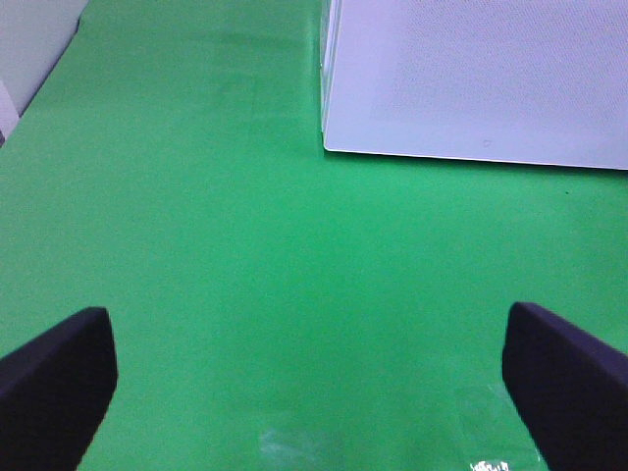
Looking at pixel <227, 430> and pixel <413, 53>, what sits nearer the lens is pixel <227, 430>.
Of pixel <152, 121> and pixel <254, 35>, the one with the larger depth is pixel <254, 35>.
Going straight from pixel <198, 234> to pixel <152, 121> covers 18.6 centimeters.
